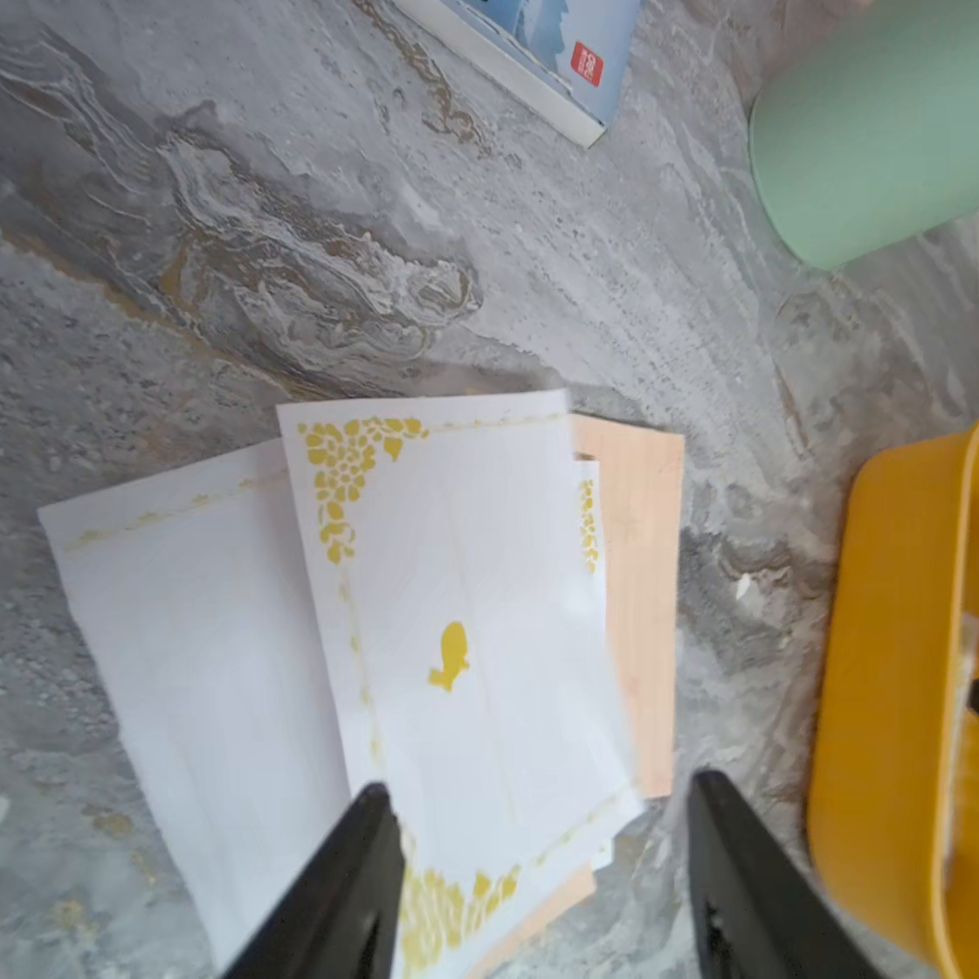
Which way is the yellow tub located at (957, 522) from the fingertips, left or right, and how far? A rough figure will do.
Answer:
Right by 7 in.
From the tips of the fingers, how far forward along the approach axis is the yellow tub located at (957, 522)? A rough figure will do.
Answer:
About 6 in.
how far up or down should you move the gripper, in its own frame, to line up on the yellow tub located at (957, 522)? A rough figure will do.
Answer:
Down by 2 in.
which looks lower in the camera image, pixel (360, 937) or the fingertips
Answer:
Pixel (360, 937).
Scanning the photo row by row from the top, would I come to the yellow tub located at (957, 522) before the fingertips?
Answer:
Yes.
